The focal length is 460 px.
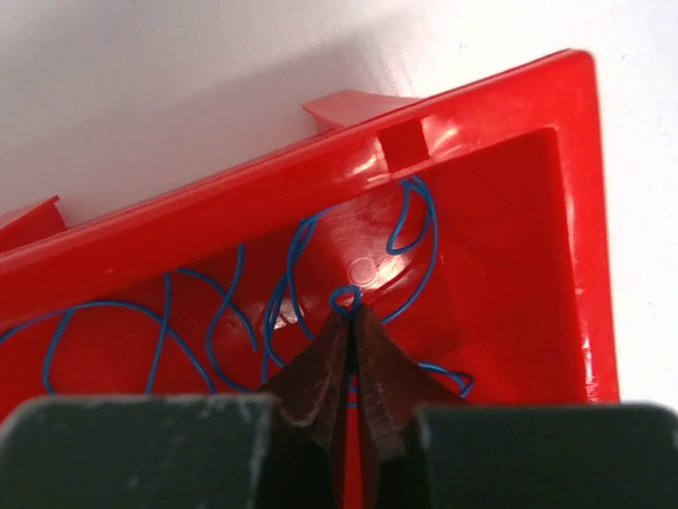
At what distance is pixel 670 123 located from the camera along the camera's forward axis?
0.172m

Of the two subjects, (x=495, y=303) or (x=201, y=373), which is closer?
(x=495, y=303)

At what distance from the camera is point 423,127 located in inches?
2.86

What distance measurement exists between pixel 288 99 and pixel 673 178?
0.158 metres

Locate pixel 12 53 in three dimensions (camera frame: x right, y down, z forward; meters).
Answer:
(-0.089, -0.055, 0.127)

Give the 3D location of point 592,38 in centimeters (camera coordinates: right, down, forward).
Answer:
(8.8, -7.5, 15.5)

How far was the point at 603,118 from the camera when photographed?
0.544 ft

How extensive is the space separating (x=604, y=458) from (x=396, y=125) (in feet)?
0.181

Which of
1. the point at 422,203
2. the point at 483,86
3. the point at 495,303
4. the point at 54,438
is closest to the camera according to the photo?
the point at 54,438

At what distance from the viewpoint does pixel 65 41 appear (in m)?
0.128

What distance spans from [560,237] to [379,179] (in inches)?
1.51

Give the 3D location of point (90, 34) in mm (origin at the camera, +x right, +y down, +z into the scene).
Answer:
(-69, -61, 129)

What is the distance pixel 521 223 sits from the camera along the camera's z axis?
99 mm

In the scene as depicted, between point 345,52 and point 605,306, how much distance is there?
0.104 metres

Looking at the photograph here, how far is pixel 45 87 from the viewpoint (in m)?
0.131

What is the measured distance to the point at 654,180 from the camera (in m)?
0.179

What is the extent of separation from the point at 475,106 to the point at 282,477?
6.1 centimetres

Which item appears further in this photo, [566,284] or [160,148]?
[160,148]

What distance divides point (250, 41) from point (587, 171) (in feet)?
0.336

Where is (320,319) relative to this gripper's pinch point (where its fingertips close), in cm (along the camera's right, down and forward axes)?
(-1.1, 0.4, 1.7)

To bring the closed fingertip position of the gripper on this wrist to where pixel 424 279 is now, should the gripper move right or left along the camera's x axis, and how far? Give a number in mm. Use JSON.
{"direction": "right", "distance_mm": 27}

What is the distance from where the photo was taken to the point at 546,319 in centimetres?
10.3

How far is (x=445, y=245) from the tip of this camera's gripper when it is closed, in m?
0.042

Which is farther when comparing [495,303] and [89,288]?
[495,303]

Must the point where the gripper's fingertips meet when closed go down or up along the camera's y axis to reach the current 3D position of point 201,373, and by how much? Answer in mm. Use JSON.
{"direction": "down", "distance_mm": 24}

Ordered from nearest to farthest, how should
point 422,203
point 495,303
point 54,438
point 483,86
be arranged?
point 54,438
point 483,86
point 495,303
point 422,203

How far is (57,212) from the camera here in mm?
138
